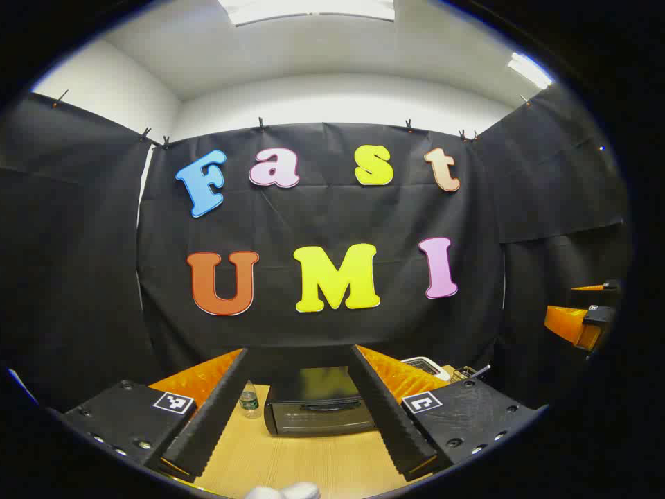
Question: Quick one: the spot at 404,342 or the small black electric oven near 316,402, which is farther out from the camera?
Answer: the spot at 404,342

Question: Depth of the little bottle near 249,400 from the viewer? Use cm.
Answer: 40.6 cm

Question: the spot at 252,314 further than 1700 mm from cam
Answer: no

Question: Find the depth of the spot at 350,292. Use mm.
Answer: 792 mm

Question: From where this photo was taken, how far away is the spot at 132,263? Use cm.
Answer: 59.0 cm

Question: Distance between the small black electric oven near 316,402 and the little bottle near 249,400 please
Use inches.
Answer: 7.8 in

